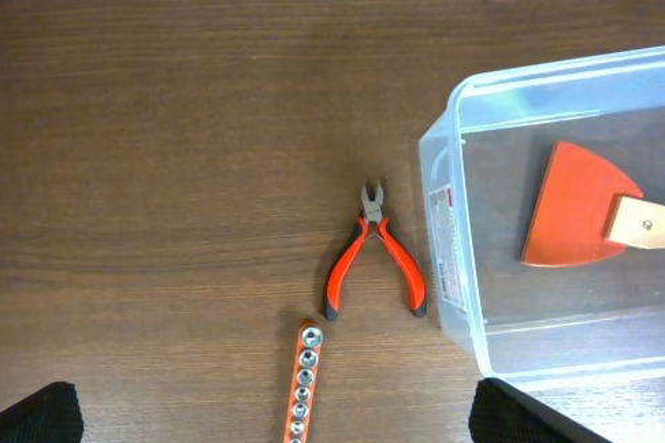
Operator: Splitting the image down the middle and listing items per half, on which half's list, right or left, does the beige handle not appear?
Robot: Left
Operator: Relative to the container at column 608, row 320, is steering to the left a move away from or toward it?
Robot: Away from
